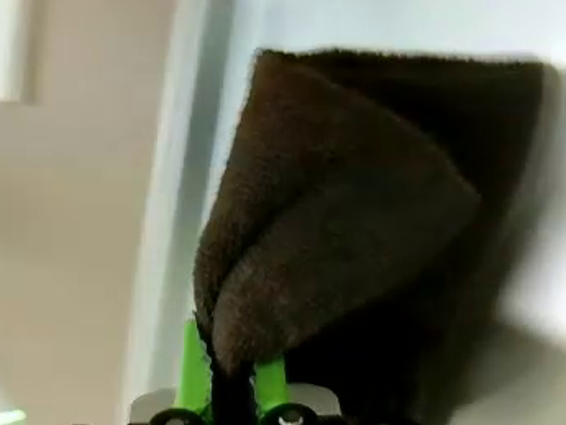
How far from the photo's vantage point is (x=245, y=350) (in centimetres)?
12.2

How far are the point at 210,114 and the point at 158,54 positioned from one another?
78mm

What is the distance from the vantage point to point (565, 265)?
0.609ft

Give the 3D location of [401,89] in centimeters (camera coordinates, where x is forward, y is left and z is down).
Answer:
(15.1, -3.1, -3.1)

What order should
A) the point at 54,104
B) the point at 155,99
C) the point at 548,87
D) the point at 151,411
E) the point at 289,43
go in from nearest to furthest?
the point at 151,411 → the point at 548,87 → the point at 289,43 → the point at 155,99 → the point at 54,104

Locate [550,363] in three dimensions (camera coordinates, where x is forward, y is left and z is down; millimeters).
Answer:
(189, -93, 52)

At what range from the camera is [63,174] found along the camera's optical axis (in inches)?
17.56

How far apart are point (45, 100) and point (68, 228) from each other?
114mm

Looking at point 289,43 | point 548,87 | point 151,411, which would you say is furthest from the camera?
point 289,43

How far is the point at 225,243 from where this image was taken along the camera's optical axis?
0.429 ft

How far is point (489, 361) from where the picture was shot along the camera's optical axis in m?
0.21

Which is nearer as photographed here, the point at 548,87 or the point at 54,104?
the point at 548,87

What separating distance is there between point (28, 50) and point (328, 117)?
1.488ft

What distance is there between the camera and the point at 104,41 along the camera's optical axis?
1.292ft

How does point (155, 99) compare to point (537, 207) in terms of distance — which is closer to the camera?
point (537, 207)

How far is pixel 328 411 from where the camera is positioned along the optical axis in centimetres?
11.2

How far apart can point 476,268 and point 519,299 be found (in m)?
0.02

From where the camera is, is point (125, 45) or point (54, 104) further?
point (54, 104)

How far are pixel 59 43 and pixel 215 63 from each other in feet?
0.73

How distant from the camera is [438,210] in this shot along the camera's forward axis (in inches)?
5.49

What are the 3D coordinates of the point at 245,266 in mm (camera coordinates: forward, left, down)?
(126, 8, 11)

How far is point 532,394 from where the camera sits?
19.3 centimetres
